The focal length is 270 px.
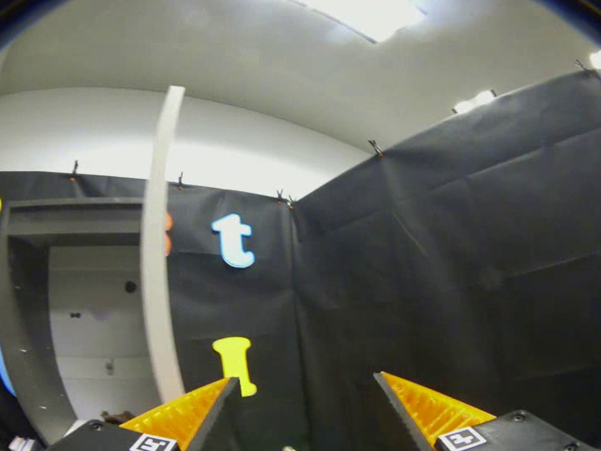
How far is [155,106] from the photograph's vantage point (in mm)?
1363

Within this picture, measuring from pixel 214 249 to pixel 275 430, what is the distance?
943mm

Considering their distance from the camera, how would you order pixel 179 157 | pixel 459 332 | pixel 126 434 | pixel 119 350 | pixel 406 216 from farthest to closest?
pixel 179 157, pixel 406 216, pixel 459 332, pixel 119 350, pixel 126 434

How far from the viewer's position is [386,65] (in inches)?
58.17

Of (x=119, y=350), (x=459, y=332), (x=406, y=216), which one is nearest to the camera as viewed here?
(x=119, y=350)

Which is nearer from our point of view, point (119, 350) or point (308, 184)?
point (119, 350)

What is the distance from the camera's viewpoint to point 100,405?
421mm

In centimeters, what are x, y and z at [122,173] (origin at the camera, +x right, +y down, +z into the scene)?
(-81.8, -31.0, 106.8)

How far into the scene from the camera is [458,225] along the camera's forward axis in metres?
0.74

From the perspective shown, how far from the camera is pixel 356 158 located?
2.31 meters

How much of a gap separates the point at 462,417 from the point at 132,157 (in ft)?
4.82

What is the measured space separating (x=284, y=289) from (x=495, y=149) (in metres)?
1.07

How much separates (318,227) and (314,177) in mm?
686

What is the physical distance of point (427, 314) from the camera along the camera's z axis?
2.454ft

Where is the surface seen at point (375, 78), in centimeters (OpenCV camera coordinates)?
(50.0, -119.9, 161.2)

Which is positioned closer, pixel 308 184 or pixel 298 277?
pixel 298 277

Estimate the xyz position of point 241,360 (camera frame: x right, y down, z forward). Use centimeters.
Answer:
(-23.7, 60.2, 93.8)

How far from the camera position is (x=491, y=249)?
637 mm

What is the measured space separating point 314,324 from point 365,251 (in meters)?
0.44

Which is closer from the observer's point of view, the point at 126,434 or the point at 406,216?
the point at 126,434

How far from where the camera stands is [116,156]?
1.08 meters

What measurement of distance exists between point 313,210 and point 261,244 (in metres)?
0.31

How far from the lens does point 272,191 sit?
153.7cm
